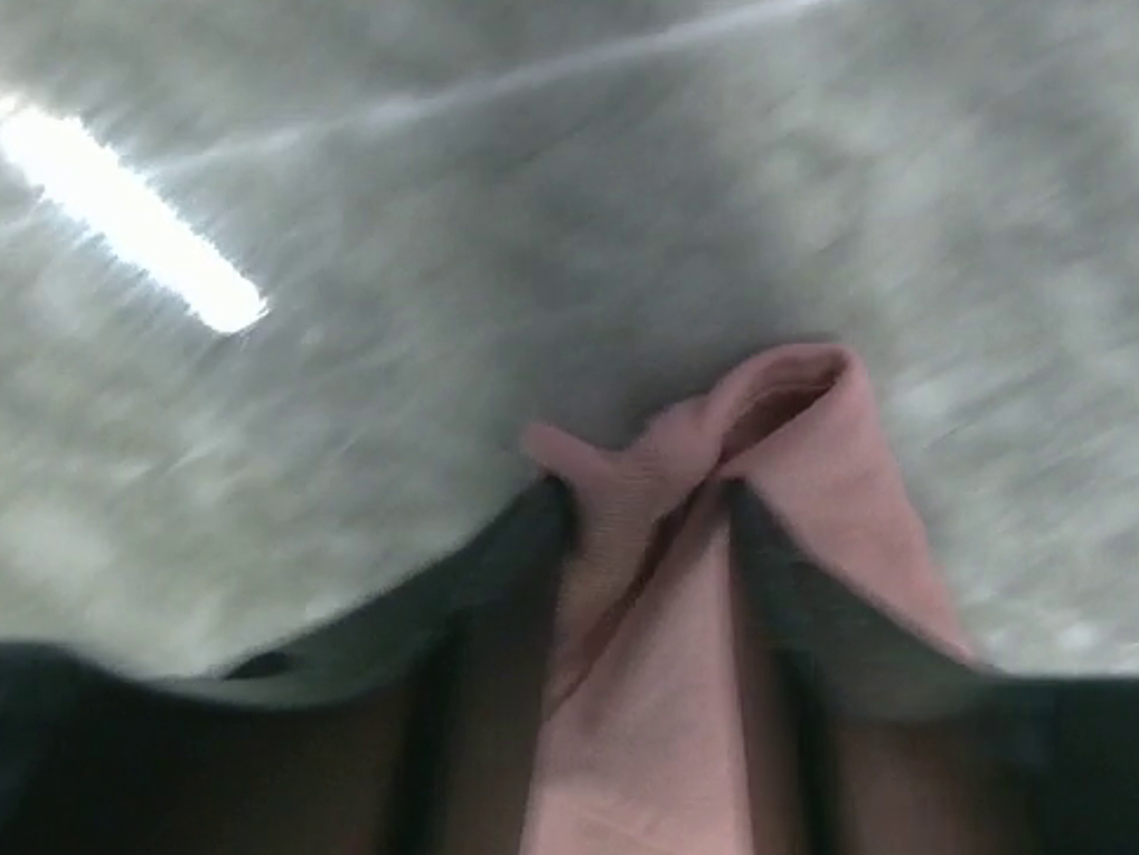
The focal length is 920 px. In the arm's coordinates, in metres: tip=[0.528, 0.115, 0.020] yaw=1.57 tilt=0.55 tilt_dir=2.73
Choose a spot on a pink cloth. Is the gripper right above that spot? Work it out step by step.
Pink cloth: pixel (648, 846)
Going straight down, the gripper lands at: (641, 493)
Error right in the picture ≈ 0.001 m
Error up in the picture ≈ -0.077 m
Picture right, in the arm's axes = (cos(yaw), sin(yaw)) = (cos(1.57), sin(1.57)) = (0.001, 1.000)
Picture up, in the arm's axes = (-sin(yaw), cos(yaw)) = (-1.000, 0.001)
Move = error right × picture right + error up × picture up = 0.001 × (0.001, 1.000) + (-0.077) × (-1.000, 0.001) = (0.077, 0.001) m
Target = tip + move = (0.528, 0.115) + (0.077, 0.001) = (0.605, 0.116) m
Length of the move = √(0.077² + 0.001²) = 0.077 m
Lined up (within 0.02 m)? 0.077 ≥ 0.02, so no
